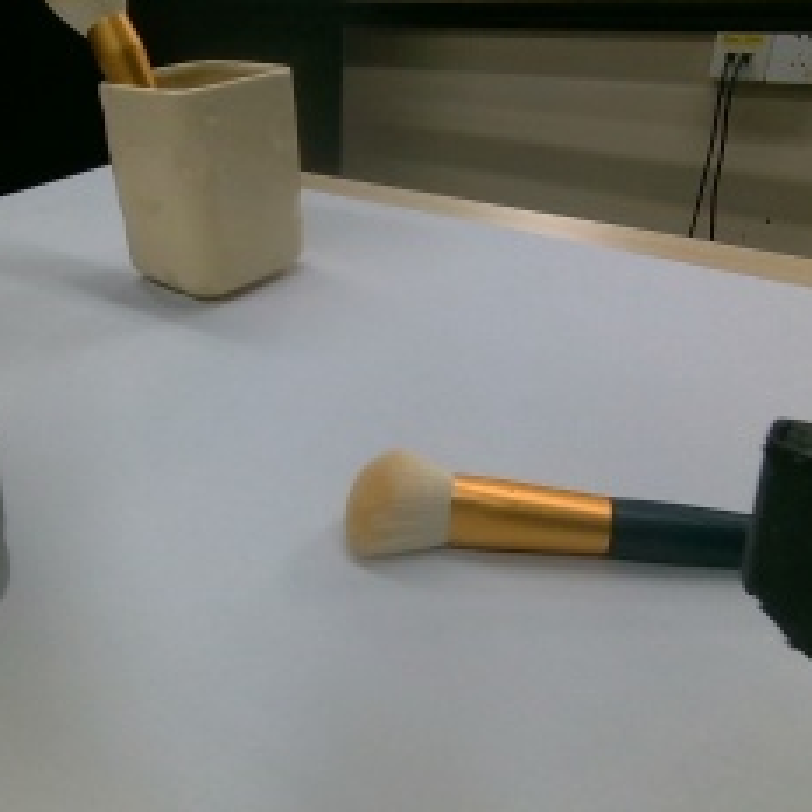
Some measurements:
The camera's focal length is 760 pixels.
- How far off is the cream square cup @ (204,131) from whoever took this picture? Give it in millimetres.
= 358
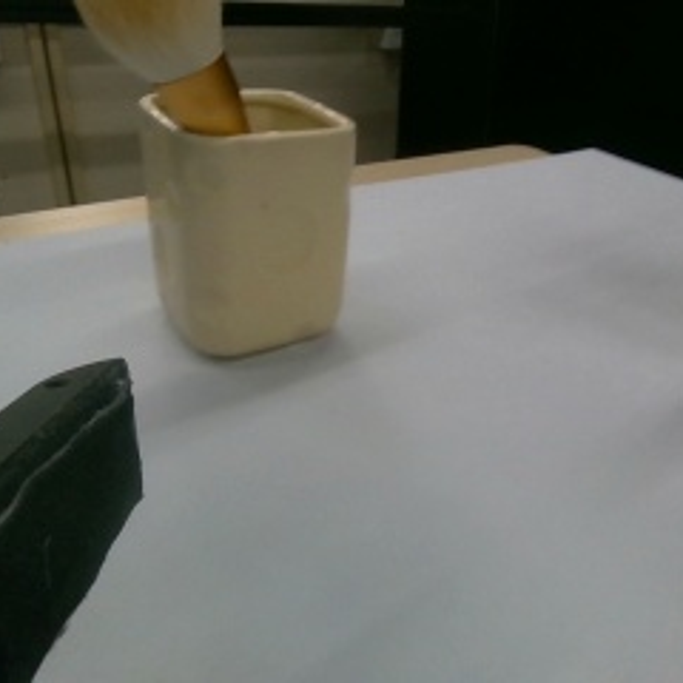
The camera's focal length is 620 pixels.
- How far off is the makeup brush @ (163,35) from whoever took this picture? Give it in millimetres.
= 206
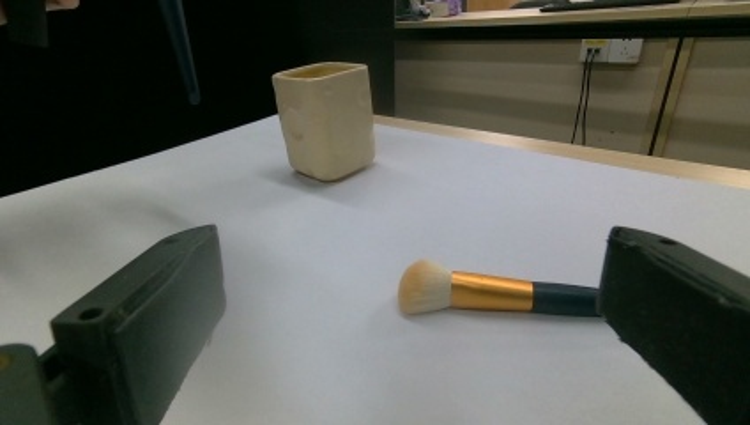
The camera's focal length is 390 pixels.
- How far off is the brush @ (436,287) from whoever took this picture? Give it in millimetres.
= 220
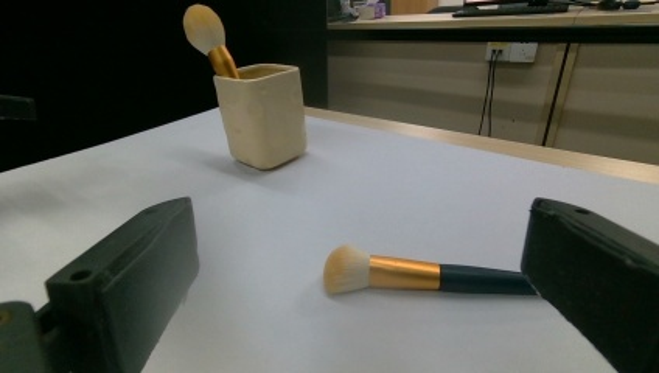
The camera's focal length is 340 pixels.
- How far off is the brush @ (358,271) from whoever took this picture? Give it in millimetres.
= 221
